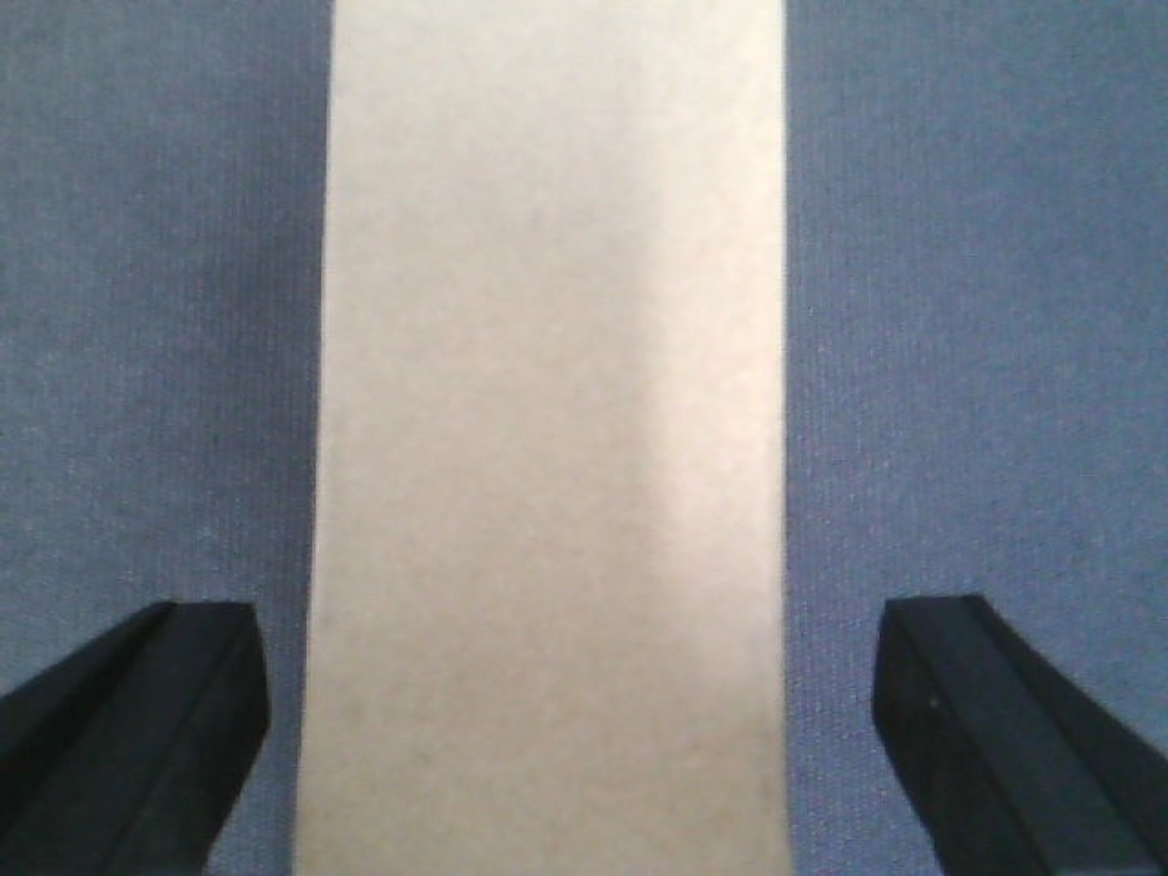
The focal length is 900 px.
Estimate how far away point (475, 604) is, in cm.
10.4
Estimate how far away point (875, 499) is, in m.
0.257
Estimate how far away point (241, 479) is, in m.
0.244
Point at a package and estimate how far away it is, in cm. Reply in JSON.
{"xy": [550, 440], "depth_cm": 10.6}
